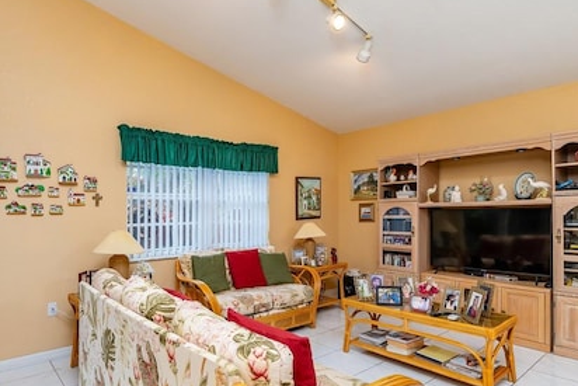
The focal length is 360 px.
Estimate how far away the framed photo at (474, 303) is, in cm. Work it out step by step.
Edges: (477, 287), (471, 323)
Real span ~ 27.7 cm
Apparent span = sqrt((477 - 471)**2 + (323 - 287)**2) = 36 px
Distance from the camera = focal length * real span / apparent span = 360 * 27.7 / 36 = 277.0 cm
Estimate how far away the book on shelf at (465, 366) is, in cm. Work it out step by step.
Edges: (444, 363), (481, 377)
Real span ~ 30.3 cm
Apparent span = sqrt((481 - 444)**2 + (377 - 363)**2) = 40 px
Distance from the camera = focal length * real span / apparent span = 360 * 30.3 / 40 = 272.7 cm
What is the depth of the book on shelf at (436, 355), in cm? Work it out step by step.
Edges: (415, 353), (457, 356)
Real span ~ 33.9 cm
Apparent span = sqrt((457 - 415)**2 + (356 - 353)**2) = 42 px
Distance from the camera = focal length * real span / apparent span = 360 * 33.9 / 42 = 290.6 cm
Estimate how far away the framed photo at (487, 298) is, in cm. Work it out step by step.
Edges: (484, 283), (487, 315)
Real span ~ 24.4 cm
Apparent span = sqrt((487 - 484)**2 + (315 - 283)**2) = 32 px
Distance from the camera = focal length * real span / apparent span = 360 * 24.4 / 32 = 274.5 cm
